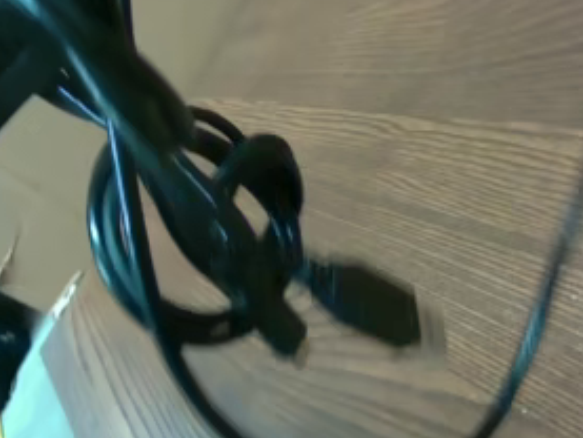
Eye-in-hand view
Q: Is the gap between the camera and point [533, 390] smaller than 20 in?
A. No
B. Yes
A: B
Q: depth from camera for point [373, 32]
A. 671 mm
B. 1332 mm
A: A
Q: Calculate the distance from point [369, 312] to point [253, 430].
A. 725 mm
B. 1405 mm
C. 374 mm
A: C
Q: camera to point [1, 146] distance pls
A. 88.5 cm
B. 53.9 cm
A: A
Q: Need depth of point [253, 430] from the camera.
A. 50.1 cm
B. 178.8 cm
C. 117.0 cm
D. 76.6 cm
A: A
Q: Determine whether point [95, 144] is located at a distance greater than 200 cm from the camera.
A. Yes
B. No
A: B
